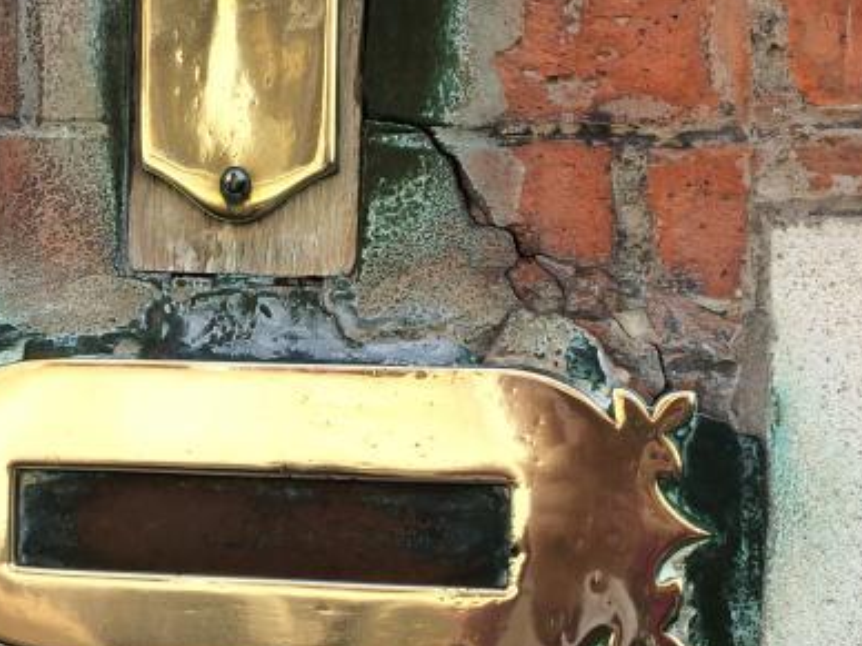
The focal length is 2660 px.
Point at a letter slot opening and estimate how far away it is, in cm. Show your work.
Pixel: (265, 527)
Opposite edges: (14, 518), (509, 540)
Size in the image = sqrt((509 - 14)^2 + (540 - 518)^2) = 495 px
Actual size ≈ 17.3 cm
Distance from the camera = focal length * actual size / size in the image = 2660 * 17.3 / 495 = 93.0 cm
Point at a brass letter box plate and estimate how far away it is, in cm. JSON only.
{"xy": [287, 440], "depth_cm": 92.2}
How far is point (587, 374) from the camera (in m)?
0.928
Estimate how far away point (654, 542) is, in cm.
91.6
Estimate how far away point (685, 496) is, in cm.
92.0
